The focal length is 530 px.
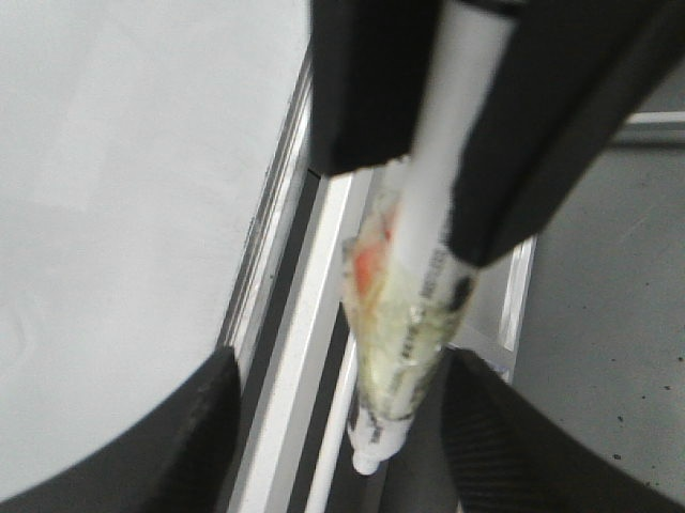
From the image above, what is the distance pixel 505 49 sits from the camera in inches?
1.90

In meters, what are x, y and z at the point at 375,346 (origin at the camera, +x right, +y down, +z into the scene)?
(0.006, 0.020, 0.095)

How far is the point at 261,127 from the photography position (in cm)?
21.5

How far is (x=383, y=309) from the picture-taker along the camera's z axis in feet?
0.287

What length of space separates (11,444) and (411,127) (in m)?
0.145

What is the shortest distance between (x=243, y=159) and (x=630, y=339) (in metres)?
0.800

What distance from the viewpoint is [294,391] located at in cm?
24.5

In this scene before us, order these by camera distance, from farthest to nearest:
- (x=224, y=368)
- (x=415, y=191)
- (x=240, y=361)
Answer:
(x=240, y=361), (x=224, y=368), (x=415, y=191)

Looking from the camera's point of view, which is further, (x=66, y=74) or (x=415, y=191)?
(x=66, y=74)

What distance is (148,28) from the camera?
168 mm

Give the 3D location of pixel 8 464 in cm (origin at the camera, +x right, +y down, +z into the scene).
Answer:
(-9.1, 6.3, 14.5)

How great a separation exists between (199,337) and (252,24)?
0.122m

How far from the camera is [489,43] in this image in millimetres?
53

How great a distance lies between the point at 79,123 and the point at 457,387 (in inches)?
4.96

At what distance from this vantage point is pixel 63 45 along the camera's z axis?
0.483ft

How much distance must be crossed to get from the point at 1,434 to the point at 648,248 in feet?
2.986

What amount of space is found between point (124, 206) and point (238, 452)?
120 mm

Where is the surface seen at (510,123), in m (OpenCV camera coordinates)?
(0.016, -0.011, 0.050)

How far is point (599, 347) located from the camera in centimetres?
83.2

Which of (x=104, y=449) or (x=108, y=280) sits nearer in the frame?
(x=104, y=449)

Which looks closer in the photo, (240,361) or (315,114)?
(315,114)

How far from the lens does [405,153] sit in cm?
7.0

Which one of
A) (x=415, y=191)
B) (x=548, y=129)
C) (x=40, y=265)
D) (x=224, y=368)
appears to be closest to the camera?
(x=548, y=129)
